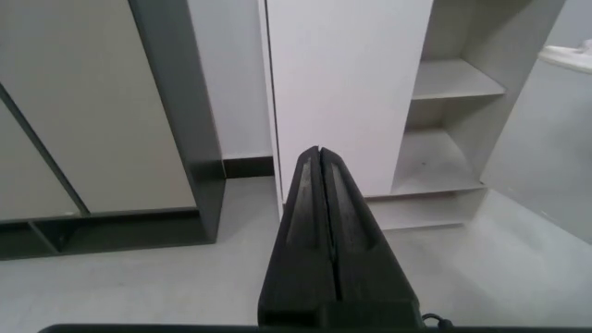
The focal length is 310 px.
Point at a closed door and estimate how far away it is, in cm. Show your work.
Location: (347, 83)
Edges: (268, 107), (408, 107)
Size in the image = 408 - 268 = 140 px
Physical size: about 26.6 cm
Distance from the camera = focal length * physical size / size in the image = 310 * 26.6 / 140 = 58.9 cm
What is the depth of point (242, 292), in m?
0.695
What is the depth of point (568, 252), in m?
0.759
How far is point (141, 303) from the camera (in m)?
0.683
